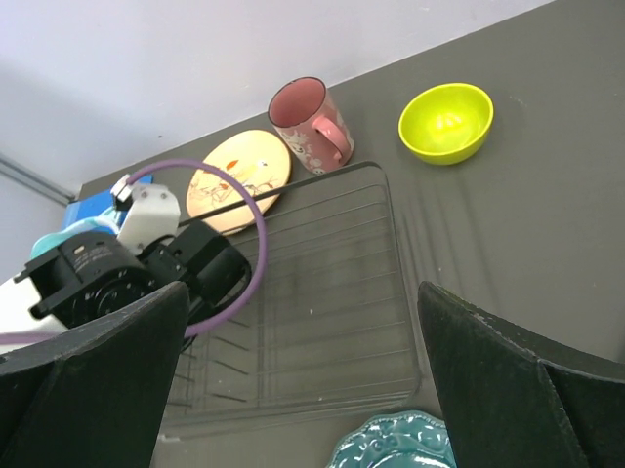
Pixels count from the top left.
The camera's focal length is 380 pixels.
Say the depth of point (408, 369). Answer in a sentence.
I'd say 16.3 in.
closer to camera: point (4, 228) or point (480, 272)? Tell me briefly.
Point (480, 272).
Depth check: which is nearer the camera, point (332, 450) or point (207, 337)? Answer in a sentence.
Point (332, 450) is nearer.
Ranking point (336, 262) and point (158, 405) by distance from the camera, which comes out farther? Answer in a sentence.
It's point (336, 262).
